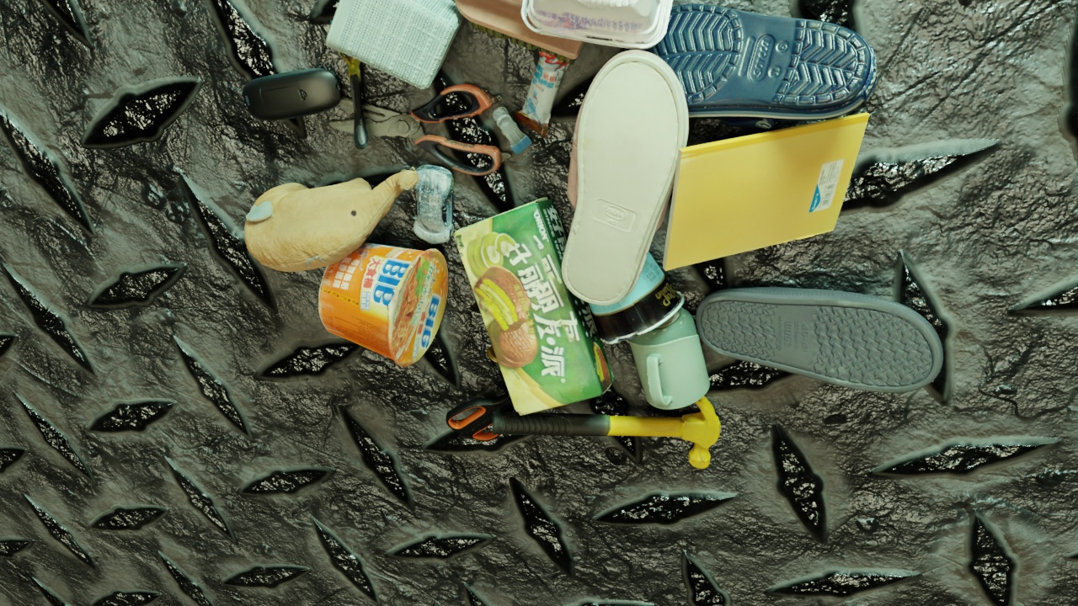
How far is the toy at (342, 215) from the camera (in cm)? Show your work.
Opposite edges: (254, 203), (416, 184)
Physical span parallel to the image plane ≈ 19.3 cm
Apparent span = √((416 - 254)² + (203 - 184)²) = 163 px
Focal length ≈ 770 px
Distance from the camera = focal length · physical span / apparent span = 770 · 19.3 / 163 = 91.2 cm
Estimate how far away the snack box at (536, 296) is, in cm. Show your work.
Opposite edges: (499, 213), (564, 405)
Physical span parallel to the image plane ≈ 24.2 cm
Apparent span = √((564 - 499)² + (405 - 213)²) = 203 px
Distance from the camera = focal length · physical span / apparent span = 770 · 24.2 / 203 = 91.8 cm
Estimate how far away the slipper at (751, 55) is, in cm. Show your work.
Opposite edges: (653, 52), (876, 59)
Physical span parallel to the image plane ≈ 21.7 cm
Apparent span = √((876 - 653)² + (59 - 52)²) = 223 px
Distance from the camera = focal length · physical span / apparent span = 770 · 21.7 / 223 = 74.9 cm
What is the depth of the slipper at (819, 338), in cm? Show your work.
Opposite edges: (697, 308), (943, 358)
Physical span parallel to the image plane ≈ 28.9 cm
Apparent span = √((943 - 697)² + (358 - 308)²) = 251 px
Distance from the camera = focal length · physical span / apparent span = 770 · 28.9 / 251 = 88.7 cm
